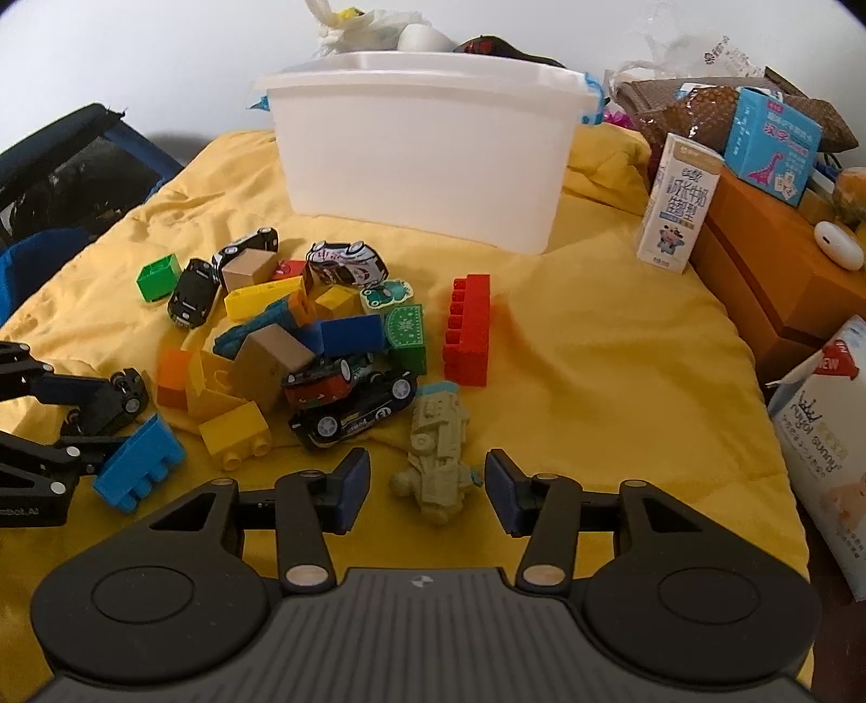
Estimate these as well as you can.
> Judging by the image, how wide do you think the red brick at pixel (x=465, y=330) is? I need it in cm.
2.2 centimeters
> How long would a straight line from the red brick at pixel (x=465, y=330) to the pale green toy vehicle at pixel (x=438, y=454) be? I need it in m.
0.072 meters
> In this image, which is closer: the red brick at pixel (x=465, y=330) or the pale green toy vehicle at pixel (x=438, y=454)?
the pale green toy vehicle
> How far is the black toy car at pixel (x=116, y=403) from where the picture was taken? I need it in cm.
17.0 centimeters
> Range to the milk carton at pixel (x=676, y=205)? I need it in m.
0.274 meters
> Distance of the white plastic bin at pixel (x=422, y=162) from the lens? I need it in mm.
268 millimeters
